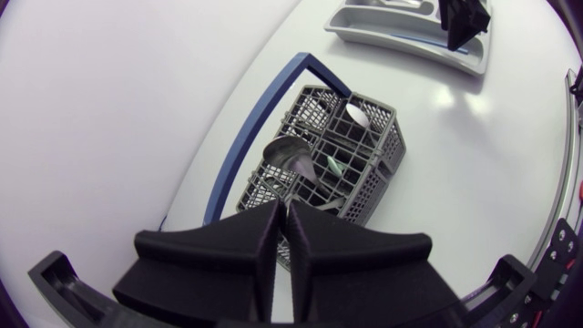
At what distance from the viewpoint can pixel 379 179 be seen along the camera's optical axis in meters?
0.235

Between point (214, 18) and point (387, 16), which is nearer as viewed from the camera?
point (387, 16)

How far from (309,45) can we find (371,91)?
0.263m

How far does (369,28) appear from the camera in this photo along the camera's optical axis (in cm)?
39.9

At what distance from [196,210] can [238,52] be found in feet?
1.818

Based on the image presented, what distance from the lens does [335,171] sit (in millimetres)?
202

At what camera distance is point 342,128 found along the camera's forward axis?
236 millimetres

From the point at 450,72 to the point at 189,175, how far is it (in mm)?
819

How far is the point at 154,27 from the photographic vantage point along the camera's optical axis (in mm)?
455

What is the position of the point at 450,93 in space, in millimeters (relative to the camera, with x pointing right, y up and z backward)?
(276, 91, -248)

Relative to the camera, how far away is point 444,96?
0.840ft

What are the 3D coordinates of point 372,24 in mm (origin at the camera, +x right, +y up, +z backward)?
(211, 294, -392)

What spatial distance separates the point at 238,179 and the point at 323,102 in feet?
1.083

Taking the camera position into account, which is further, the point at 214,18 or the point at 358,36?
the point at 214,18

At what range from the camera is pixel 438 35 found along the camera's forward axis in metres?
0.268

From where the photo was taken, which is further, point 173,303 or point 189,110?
point 189,110

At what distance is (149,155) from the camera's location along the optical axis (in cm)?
63.3
